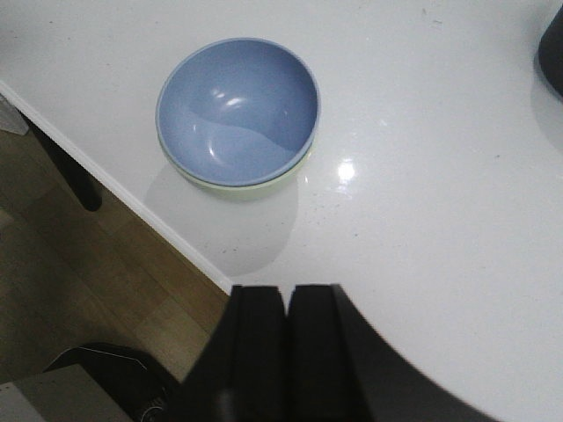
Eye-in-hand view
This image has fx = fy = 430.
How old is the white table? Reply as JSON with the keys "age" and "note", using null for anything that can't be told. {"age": null, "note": "The table's age can't be told from the photo."}
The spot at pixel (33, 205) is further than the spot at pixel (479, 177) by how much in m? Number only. 0.892
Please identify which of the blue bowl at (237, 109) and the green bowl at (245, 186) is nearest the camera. green bowl
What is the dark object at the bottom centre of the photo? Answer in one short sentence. It is the black gripper that the camera is mounted with.
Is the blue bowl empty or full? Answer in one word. Empty
